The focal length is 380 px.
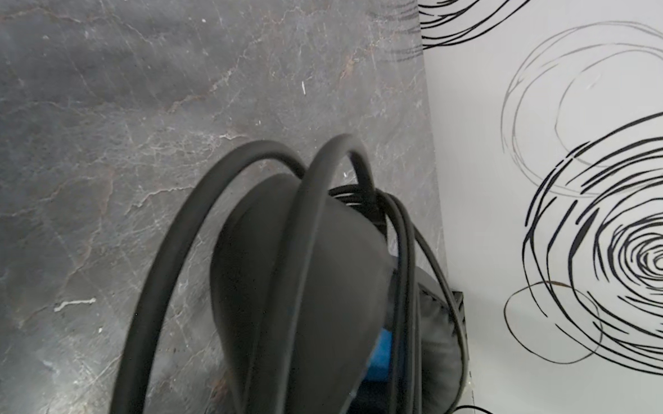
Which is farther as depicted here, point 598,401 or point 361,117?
point 598,401

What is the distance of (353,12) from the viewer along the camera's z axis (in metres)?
0.363

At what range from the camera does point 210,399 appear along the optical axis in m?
0.181

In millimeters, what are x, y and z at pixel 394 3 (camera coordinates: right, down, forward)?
(67, -221, 468)

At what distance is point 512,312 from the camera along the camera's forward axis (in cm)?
65.4

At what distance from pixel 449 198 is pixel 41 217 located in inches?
23.98

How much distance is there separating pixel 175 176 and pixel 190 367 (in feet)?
0.286

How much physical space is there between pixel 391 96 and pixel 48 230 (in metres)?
0.382

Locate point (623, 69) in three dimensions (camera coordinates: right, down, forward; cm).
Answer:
(34.1, -15.5, 53.9)

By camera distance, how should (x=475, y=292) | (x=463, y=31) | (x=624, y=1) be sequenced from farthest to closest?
(x=475, y=292) > (x=463, y=31) > (x=624, y=1)

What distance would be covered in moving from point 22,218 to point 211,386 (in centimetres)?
11.8

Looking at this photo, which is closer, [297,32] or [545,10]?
[297,32]

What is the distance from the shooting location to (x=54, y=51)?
0.124 meters

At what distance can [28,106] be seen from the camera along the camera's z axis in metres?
0.114

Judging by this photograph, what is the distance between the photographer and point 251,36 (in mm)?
227

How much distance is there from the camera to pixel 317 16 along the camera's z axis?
11.96 inches

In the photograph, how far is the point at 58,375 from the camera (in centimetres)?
11.8
